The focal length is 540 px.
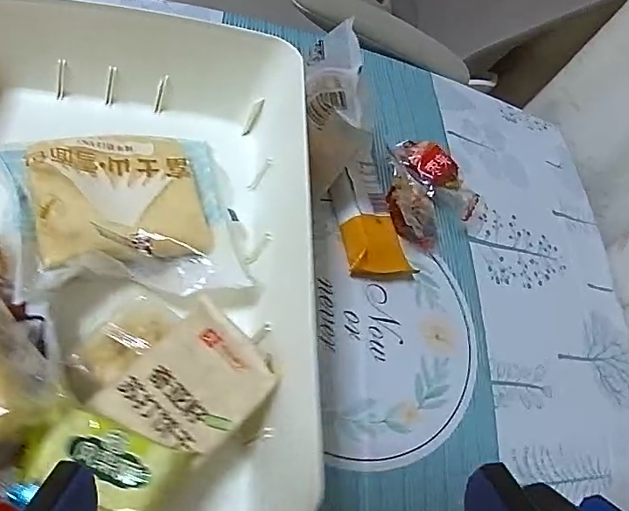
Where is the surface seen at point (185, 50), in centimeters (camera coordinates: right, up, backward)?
(-8.6, 14.5, -35.0)

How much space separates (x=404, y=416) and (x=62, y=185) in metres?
0.265

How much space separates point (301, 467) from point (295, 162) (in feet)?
0.554

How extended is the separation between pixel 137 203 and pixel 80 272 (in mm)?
63

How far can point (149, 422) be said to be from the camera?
0.780 ft

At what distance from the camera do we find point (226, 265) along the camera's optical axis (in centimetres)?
31.7

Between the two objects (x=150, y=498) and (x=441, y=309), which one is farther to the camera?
(x=441, y=309)

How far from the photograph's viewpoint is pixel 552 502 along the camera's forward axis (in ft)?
0.304

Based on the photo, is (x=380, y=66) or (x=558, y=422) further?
(x=380, y=66)

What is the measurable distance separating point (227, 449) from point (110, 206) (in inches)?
6.25

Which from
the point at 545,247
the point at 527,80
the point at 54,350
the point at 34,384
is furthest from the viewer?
the point at 527,80

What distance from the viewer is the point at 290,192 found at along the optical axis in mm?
307

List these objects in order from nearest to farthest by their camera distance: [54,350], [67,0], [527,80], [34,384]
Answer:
[34,384] → [54,350] → [67,0] → [527,80]

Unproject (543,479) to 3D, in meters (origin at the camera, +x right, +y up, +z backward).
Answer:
(0.184, -0.169, -0.372)

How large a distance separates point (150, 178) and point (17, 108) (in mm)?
130

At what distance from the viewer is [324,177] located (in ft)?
1.177

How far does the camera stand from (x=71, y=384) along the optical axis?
0.254 metres

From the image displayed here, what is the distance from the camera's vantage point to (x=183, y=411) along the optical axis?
24.5 centimetres

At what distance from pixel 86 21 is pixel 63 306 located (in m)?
0.194

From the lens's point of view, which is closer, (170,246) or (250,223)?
(170,246)

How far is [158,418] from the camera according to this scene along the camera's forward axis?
240mm

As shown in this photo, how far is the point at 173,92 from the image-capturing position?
1.244 ft

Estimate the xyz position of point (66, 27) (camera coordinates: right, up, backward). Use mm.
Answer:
(-164, 161, -319)
